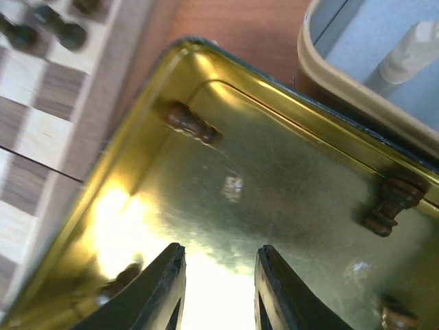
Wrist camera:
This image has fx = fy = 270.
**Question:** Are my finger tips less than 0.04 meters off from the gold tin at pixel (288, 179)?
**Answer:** No.

